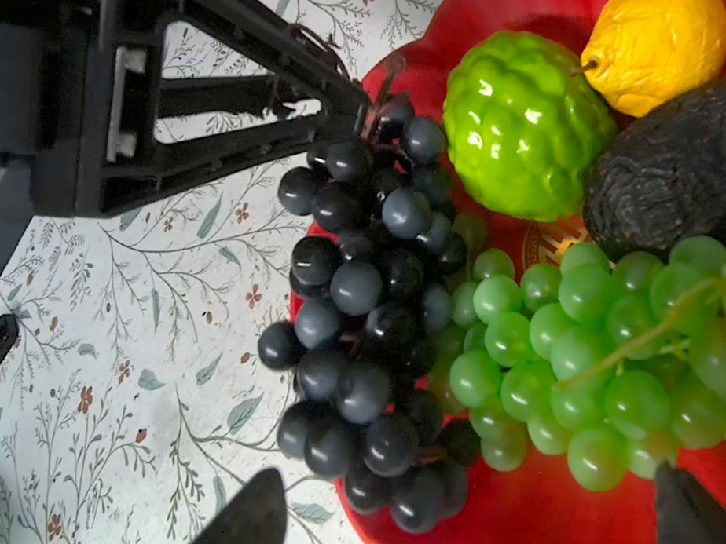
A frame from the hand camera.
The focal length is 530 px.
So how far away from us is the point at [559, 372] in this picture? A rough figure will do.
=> 16 cm
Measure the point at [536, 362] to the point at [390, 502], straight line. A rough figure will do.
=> 6 cm
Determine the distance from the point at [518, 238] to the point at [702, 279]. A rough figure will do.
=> 12 cm
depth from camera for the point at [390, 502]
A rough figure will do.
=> 19 cm
